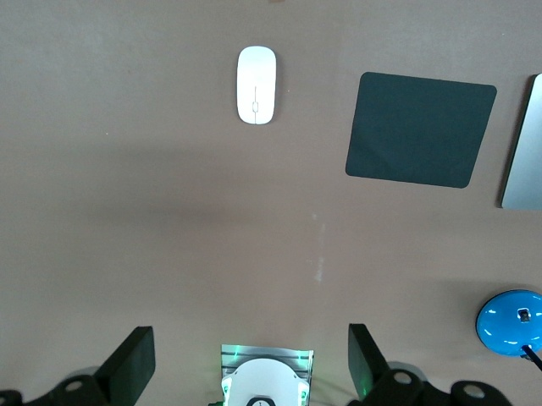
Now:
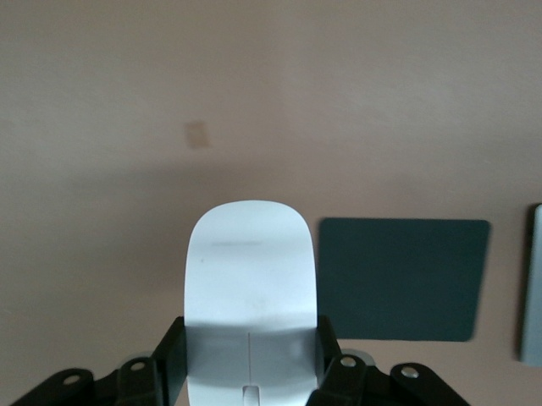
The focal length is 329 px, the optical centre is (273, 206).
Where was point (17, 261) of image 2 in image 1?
[116, 91]
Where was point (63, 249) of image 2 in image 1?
[155, 83]
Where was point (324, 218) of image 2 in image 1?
[365, 72]
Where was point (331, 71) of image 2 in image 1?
out of view
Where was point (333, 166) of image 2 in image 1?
[379, 27]
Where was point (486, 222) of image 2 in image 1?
[494, 87]
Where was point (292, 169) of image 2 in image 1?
[347, 27]
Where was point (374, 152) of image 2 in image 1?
[414, 18]
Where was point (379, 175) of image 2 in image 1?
[415, 39]
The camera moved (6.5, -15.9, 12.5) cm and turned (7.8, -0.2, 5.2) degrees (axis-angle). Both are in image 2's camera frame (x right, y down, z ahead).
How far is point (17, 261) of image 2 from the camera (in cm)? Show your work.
In image 1: (116, 91)
Lens distortion: small
With the camera's turn undone = (116, 91) rotated by (-7.8, 0.2, -5.2) degrees = (115, 153)
Shift in y = 153 - 261 = -108 px
Pixels from centre = 153 - 206 = -53 px
Depth = (focal length × move down - pixels from centre × move ahead) / shift = (329 × (-15.9) - (-53) × 12.5) / (-108) = (-5231.1 - (-662.5)) / (-108) = -4568.6 / (-108) = 42.3 cm
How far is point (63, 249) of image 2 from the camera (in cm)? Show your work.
In image 1: (155, 83)
Lens distortion: small
With the camera's turn undone = (155, 83) rotated by (-7.8, 0.2, -5.2) degrees = (152, 142)
Shift in y = 142 - 249 = -107 px
Pixels from centre = 142 - 206 = -64 px
Depth = (focal length × move down - pixels from centre × move ahead) / shift = (329 × (-15.9) - (-64) × 12.5) / (-107) = (-5231.1 - (-800)) / (-107) = -4431.1 / (-107) = 41.4 cm
